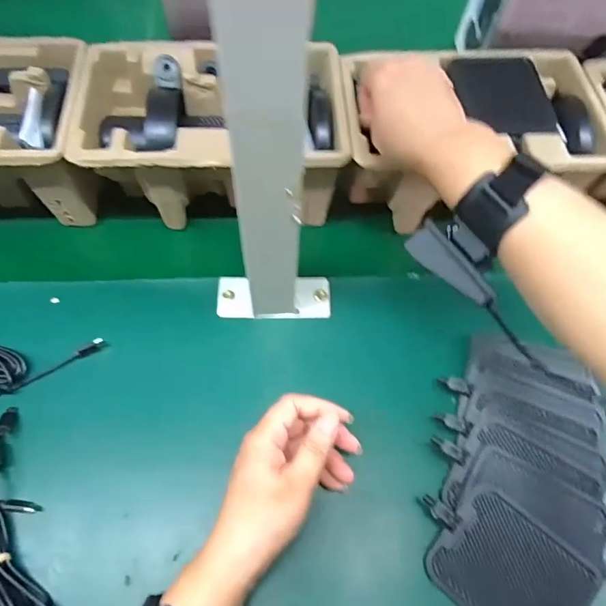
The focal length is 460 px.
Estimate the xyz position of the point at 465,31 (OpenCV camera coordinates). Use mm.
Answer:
(202, -338, 576)

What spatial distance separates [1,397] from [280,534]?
256mm

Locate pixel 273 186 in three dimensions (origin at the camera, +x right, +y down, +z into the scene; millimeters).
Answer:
(-17, -67, 268)

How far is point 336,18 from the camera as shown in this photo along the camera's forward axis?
684mm

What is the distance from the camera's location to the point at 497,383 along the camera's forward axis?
1.231 ft

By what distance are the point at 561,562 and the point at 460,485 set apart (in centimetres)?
7.9

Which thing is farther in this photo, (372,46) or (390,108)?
(372,46)

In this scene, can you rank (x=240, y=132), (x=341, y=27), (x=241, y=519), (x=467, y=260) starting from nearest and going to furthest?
(x=240, y=132)
(x=241, y=519)
(x=467, y=260)
(x=341, y=27)

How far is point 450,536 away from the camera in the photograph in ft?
1.087

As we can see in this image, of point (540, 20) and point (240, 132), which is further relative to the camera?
point (540, 20)

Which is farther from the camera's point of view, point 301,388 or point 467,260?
point 301,388

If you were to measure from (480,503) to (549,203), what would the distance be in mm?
217

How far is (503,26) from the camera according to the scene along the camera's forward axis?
1.569 ft

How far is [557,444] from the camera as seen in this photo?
13.95 inches

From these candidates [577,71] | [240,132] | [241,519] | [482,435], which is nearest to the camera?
[240,132]

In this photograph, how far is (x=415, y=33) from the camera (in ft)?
2.165

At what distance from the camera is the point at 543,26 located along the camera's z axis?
0.465m

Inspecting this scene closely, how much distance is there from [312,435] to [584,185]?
13.20 inches

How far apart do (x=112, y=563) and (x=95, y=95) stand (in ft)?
1.228

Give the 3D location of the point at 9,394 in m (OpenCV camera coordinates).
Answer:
(-0.236, 0.074, 0.372)

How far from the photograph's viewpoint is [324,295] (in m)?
0.422

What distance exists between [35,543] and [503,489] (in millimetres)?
338

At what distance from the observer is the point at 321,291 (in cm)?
42.2
